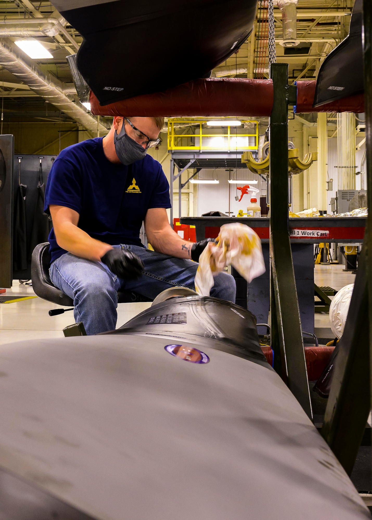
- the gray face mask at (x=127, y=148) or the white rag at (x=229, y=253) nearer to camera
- The white rag.
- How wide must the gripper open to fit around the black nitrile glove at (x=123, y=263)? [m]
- 0.11 metres.
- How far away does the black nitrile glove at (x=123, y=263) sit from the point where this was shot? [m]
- 2.18 metres.
